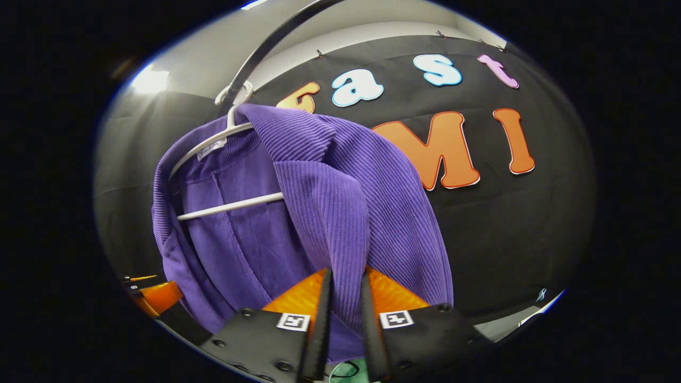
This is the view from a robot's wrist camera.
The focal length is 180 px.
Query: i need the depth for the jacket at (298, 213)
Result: 13.0 cm
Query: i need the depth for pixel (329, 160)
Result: 14.6 cm
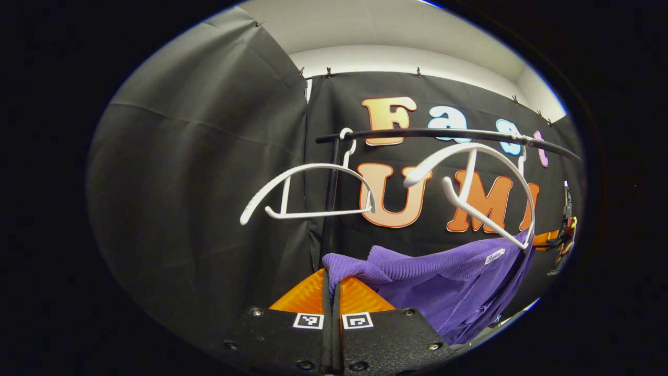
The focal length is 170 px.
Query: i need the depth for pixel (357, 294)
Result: 9.2 cm
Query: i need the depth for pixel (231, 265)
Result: 34.7 cm
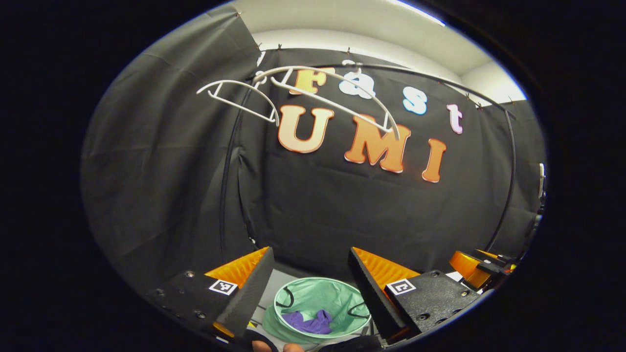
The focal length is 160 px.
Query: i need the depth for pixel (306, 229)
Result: 92.5 cm
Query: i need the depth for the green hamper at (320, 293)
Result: 52.6 cm
